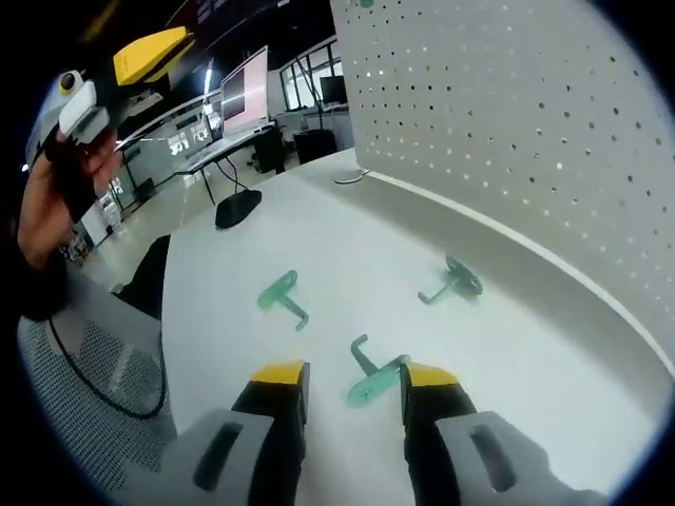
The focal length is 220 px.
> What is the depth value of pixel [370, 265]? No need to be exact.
21 cm
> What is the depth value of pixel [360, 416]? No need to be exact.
11 cm
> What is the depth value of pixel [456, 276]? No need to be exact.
18 cm
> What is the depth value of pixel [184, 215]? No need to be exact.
265 cm
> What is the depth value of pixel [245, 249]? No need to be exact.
26 cm
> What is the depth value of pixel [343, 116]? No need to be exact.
199 cm
